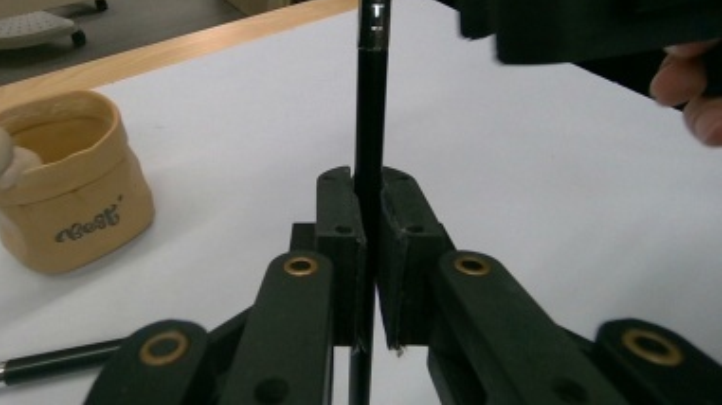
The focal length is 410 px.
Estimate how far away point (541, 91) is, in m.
0.38
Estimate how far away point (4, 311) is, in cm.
22.4
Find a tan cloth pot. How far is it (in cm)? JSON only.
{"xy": [76, 211], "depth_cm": 21.6}
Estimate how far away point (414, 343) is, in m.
0.09
